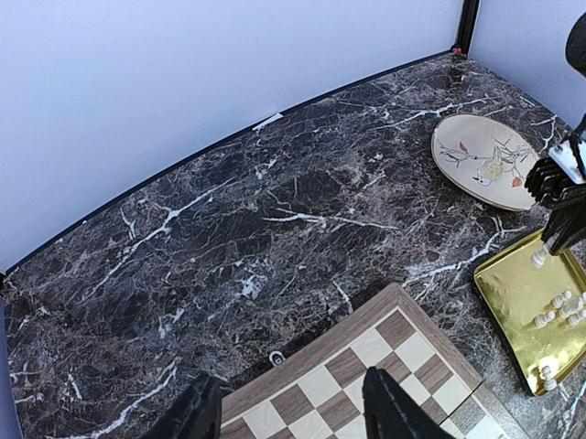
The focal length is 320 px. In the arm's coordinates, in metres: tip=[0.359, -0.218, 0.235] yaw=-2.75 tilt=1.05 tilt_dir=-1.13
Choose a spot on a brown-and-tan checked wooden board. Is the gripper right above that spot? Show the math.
Brown-and-tan checked wooden board: pixel (308, 398)
Spot straight below the gripper: (310, 406)
Offset right in the image: about -0.001 m
Offset up in the image: about 0.008 m
Image right, in the arm's axes = (cos(yaw), sin(yaw)) = (cos(-2.75), sin(-2.75)) = (-0.924, -0.382)
Image up, in the arm's axes = (-sin(yaw), cos(yaw)) = (0.382, -0.924)
Move = offset right * image right + offset up * image up = -0.001 * (-0.924, -0.382) + 0.008 * (0.382, -0.924) = (0.004, -0.007) m
Target = tip + move = (0.359, -0.218) + (0.004, -0.007) = (0.363, -0.225) m
Length of the move = sqrt(0.004^2 + (-0.007)^2) = 0.008 m
Lined up (within 0.02 m)? 0.008 < 0.02, so yes
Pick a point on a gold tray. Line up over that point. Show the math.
Gold tray: pixel (517, 290)
Spot straight below the gripper: (310, 406)
Offset right in the image: about 0.258 m
Offset up in the image: about 0.097 m
Image right, in the arm's axes = (cos(yaw), sin(yaw)) = (cos(-2.75), sin(-2.75)) = (-0.924, -0.382)
Image up, in the arm's axes = (-sin(yaw), cos(yaw)) = (0.382, -0.924)
Move = offset right * image right + offset up * image up = 0.258 * (-0.924, -0.382) + 0.097 * (0.382, -0.924) = (-0.201, -0.188) m
Target = tip + move = (0.359, -0.218) + (-0.201, -0.188) = (0.158, -0.406) m
Length of the move = sqrt((-0.201)^2 + (-0.188)^2) = 0.275 m
Lined up before moving (within 0.02 m)? 0.275 >= 0.02, so no
